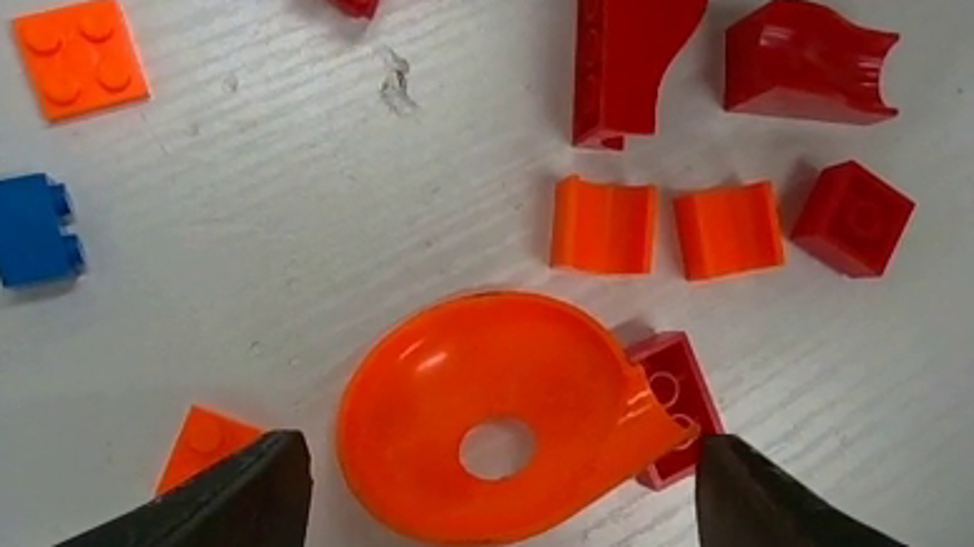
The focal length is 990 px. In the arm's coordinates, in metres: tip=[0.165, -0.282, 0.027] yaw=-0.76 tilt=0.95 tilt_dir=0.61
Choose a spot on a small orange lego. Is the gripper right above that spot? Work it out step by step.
Small orange lego: at (76, 46)
Spot straight below the gripper: (486, 446)
Error right in the image ≈ -0.066 m
Error up in the image ≈ 0.063 m
Image right, in the arm's axes = (cos(yaw), sin(yaw)) = (cos(-0.76), sin(-0.76)) = (0.725, -0.689)
Image up, in the arm's axes = (-sin(yaw), cos(yaw)) = (0.689, 0.725)
Move = error right · image right + error up · image up = -0.066 · (0.725, -0.689) + 0.063 · (0.689, 0.725) = (-0.004, 0.091) m
New position = tip + move = (0.165, -0.282) + (-0.004, 0.091) = (0.161, -0.191) m
Length of the move = √((-0.004)² + 0.091²) = 0.091 m
Lined up (within 0.02 m)? 0.091 ≥ 0.02, so no
